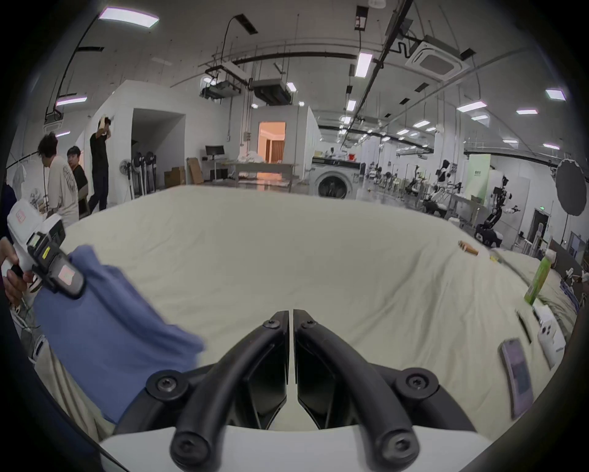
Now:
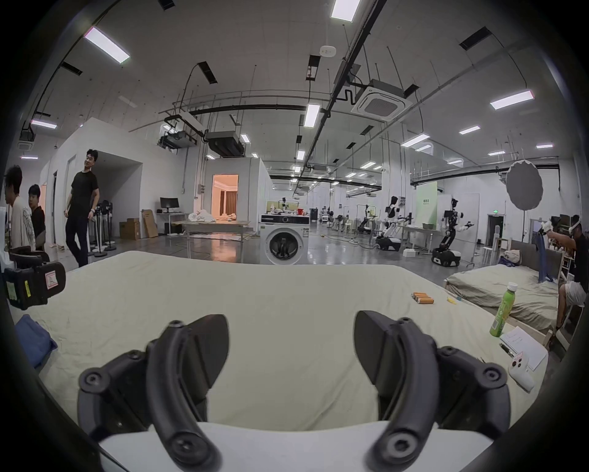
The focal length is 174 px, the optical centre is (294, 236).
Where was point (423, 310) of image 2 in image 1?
[468, 257]
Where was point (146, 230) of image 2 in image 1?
[192, 177]
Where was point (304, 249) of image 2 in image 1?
[353, 194]
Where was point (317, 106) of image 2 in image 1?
[370, 55]
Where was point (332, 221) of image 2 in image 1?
[379, 177]
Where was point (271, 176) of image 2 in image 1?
[320, 126]
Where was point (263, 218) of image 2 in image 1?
[314, 160]
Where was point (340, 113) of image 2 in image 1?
[393, 66]
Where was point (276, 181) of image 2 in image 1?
[324, 132]
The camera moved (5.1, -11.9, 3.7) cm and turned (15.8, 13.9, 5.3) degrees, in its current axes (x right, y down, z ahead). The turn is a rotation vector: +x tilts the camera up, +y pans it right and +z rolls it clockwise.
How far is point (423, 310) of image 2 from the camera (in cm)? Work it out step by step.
Match in image 1: (468, 257)
Lens distortion: too large to triangulate
Estimated depth ≈ 49.2 cm
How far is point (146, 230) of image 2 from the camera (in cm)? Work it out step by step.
Match in image 1: (192, 177)
Lens distortion: too large to triangulate
Estimated depth ≈ 417.5 cm
